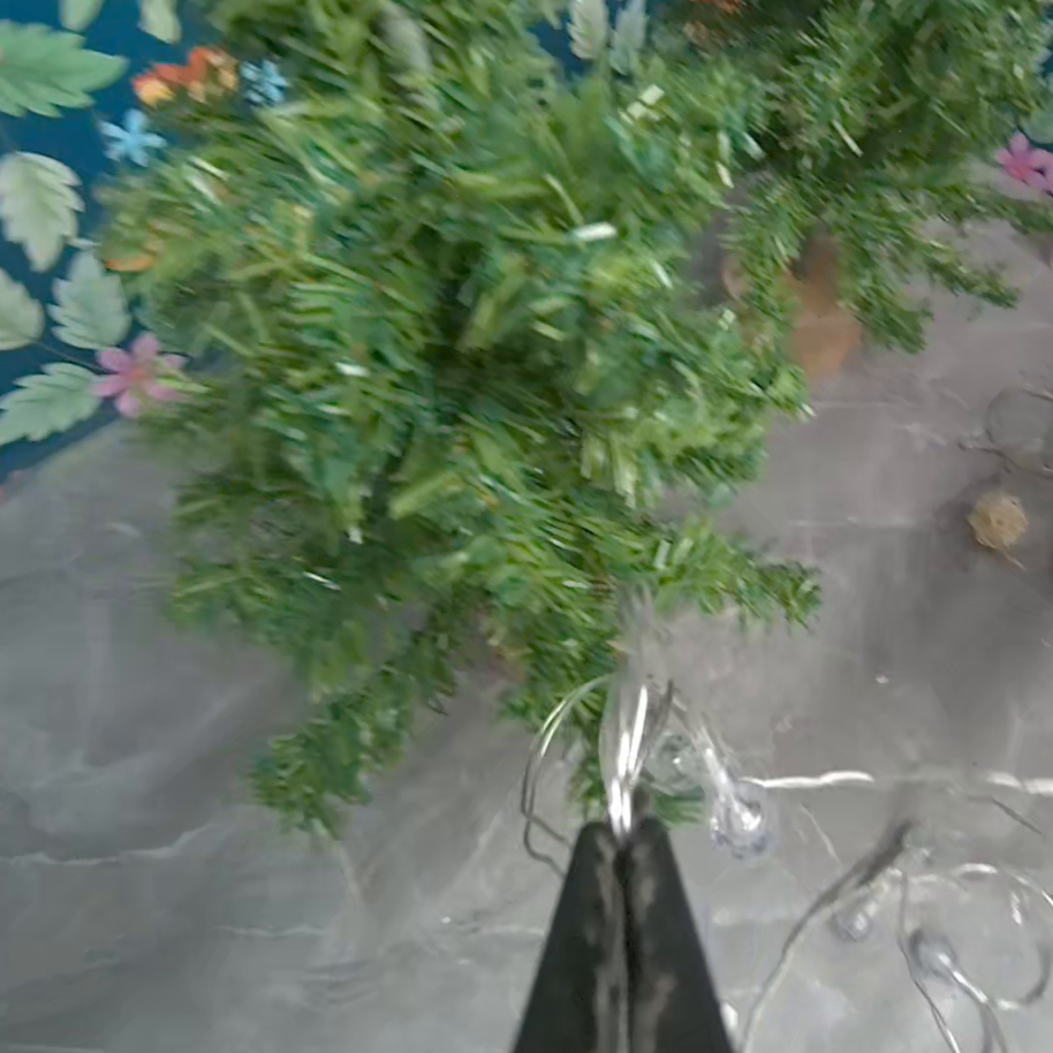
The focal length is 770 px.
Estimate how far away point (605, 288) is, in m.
0.19
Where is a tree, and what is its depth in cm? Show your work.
Pixel: (415, 240)
Opposite edges: (151, 320), (718, 206)
Size in the image = sqrt((718 - 151)^2 + (320 - 206)^2) = 578 px
Actual size ≈ 16.6 cm
Distance = focal length * actual size / size in the image = 770 * 16.6 / 578 = 22.1 cm
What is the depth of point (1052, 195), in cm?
78.4
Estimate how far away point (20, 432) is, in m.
0.55
